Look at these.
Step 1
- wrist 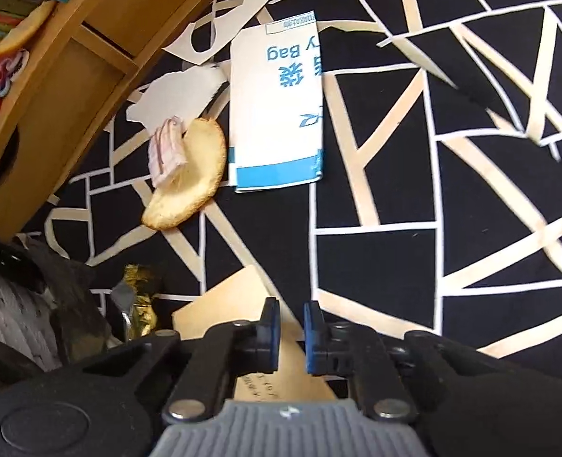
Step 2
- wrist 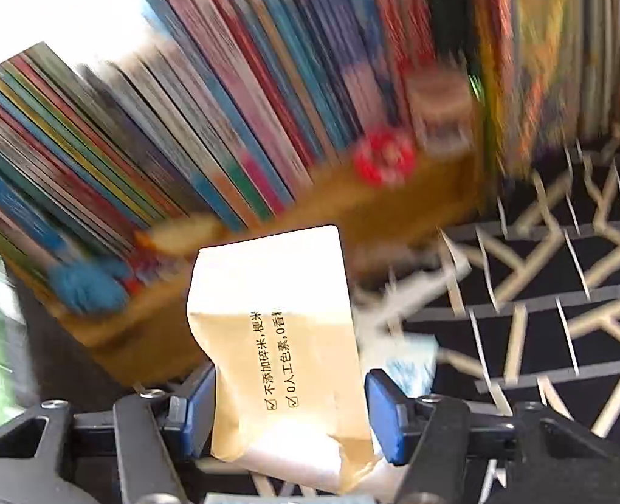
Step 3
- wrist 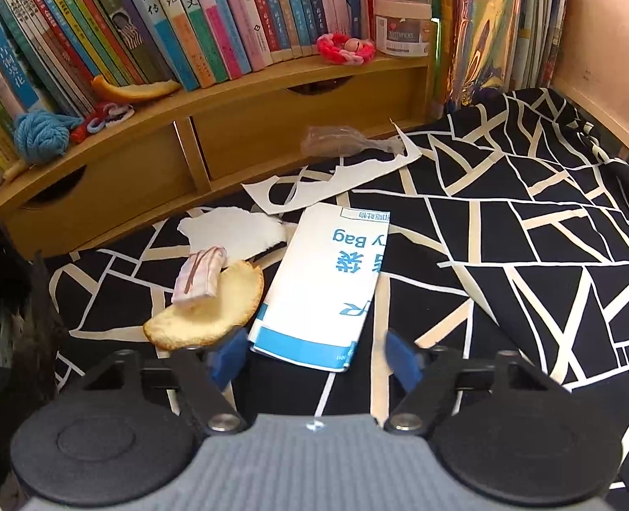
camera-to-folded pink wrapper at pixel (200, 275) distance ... 16.9 cm
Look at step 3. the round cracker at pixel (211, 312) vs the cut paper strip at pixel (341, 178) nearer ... the round cracker
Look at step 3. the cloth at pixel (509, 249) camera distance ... 18.8 cm
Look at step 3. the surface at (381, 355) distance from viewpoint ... 15.2 cm
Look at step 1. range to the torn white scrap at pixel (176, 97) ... 21.9 cm
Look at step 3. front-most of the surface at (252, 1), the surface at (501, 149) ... the surface at (252, 1)
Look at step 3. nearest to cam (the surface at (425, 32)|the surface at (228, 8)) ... the surface at (228, 8)
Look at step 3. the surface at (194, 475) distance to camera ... 4.0 cm
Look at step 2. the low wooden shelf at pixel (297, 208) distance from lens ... 36.4 cm
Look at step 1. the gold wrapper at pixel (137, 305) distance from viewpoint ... 18.3 cm
